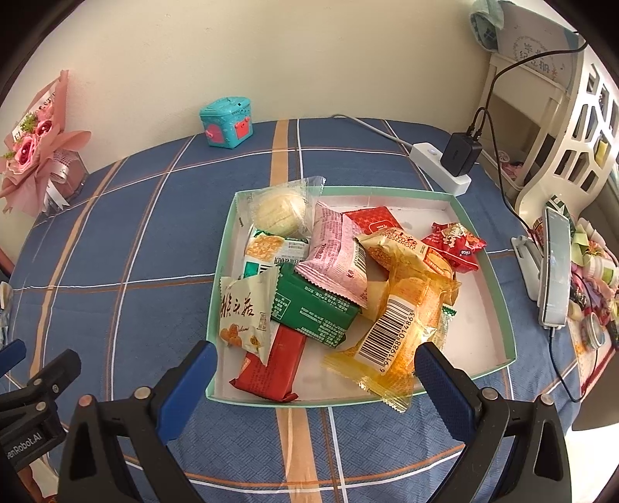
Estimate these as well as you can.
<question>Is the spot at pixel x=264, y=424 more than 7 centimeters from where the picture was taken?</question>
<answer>yep</answer>
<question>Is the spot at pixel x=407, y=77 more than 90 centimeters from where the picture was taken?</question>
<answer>nope</answer>
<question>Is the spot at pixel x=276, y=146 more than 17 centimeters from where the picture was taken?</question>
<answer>yep</answer>
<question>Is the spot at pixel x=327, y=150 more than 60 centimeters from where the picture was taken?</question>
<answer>nope</answer>
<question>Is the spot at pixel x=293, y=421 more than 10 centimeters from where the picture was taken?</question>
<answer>yep</answer>
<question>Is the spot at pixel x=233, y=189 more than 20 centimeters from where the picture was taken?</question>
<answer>yep</answer>
